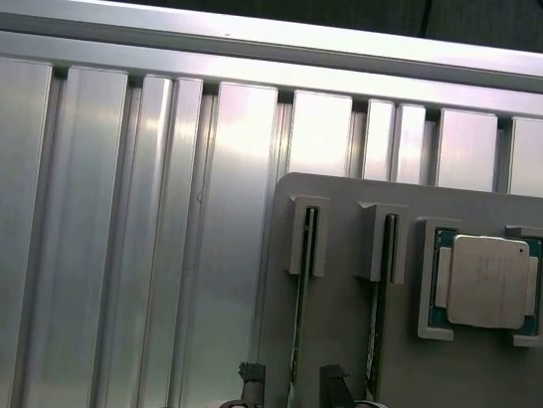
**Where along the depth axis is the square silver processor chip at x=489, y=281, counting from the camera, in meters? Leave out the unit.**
0.185

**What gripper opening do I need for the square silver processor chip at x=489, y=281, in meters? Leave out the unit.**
0.037

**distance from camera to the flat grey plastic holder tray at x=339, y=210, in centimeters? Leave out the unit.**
19.9

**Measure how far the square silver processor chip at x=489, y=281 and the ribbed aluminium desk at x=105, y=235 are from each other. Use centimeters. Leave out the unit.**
19.0

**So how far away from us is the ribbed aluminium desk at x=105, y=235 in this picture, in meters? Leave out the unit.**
0.200

